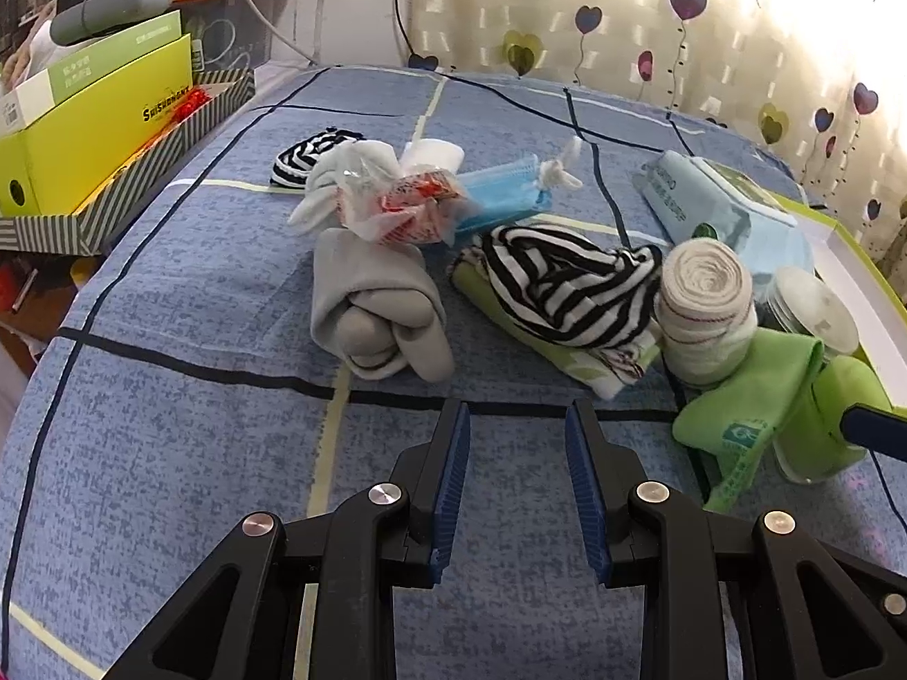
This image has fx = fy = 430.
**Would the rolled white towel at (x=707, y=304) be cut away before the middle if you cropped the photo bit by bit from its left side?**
no

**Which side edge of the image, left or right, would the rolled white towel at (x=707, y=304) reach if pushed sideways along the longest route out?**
left

